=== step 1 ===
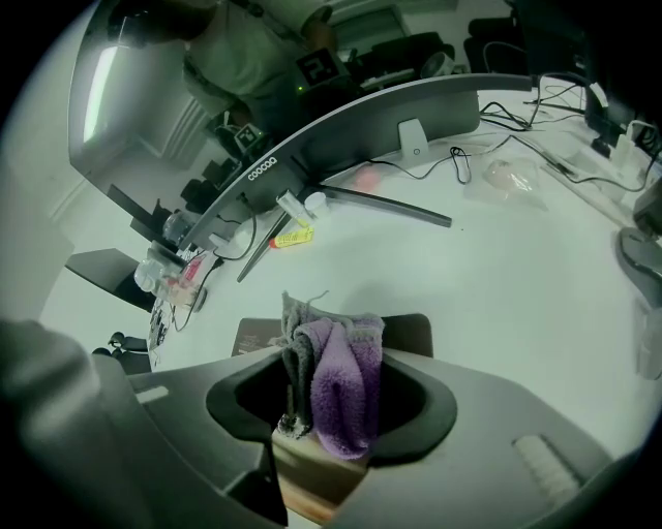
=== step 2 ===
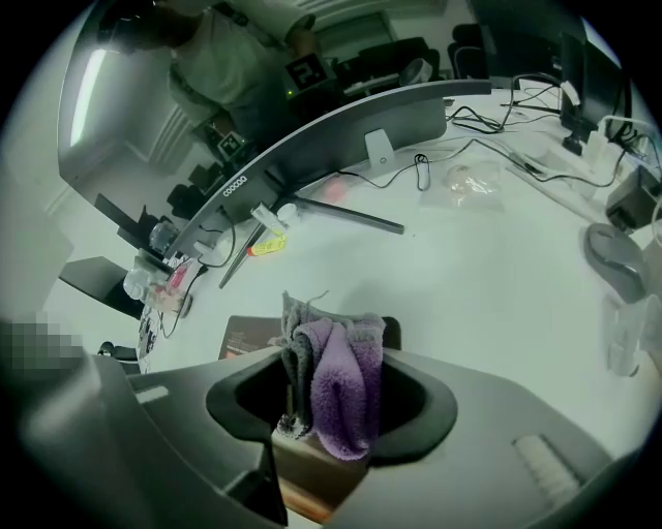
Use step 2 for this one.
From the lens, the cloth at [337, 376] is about 64 millimeters away.
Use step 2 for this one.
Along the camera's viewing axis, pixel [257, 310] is 194 millimeters out.
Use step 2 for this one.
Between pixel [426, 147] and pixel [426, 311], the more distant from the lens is pixel [426, 147].
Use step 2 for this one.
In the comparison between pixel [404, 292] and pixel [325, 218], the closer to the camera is pixel [404, 292].
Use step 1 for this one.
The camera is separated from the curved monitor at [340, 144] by 206 millimeters.
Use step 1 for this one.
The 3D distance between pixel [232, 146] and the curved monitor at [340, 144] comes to 158 millimeters.
